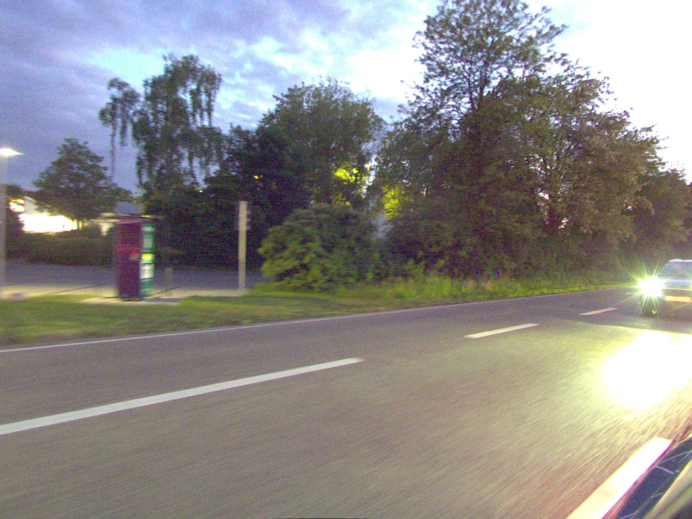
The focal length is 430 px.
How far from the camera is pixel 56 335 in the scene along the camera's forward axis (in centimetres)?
713

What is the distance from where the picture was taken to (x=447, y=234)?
20231 mm

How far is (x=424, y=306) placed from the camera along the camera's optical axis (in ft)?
44.4

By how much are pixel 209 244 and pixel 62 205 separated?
19600 mm

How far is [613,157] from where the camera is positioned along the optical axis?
28642 mm

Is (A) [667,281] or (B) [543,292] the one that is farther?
(B) [543,292]

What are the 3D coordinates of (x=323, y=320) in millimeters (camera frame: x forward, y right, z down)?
(10127, -547, 1386)

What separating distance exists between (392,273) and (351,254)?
81.7 inches

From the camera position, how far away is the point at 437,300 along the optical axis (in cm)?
1507

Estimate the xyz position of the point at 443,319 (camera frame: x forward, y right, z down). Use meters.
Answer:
(10.81, 2.40, 1.43)

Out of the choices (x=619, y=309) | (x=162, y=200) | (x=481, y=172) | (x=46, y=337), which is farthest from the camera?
(x=162, y=200)

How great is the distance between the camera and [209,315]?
10086 mm

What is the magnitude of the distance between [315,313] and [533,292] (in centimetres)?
1282

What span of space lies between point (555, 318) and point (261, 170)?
73.6ft

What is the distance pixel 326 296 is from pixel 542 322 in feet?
23.5

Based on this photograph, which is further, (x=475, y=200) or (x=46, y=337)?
(x=475, y=200)

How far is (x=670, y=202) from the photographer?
1667 inches

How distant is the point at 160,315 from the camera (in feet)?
31.9

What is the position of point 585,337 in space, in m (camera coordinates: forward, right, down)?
(8.61, 4.63, 1.45)

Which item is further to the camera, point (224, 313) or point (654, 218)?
point (654, 218)

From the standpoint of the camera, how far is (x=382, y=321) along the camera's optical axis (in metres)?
10.3

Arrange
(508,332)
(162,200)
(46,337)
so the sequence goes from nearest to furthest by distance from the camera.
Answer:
(46,337), (508,332), (162,200)

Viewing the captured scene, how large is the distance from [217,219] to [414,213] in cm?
1402
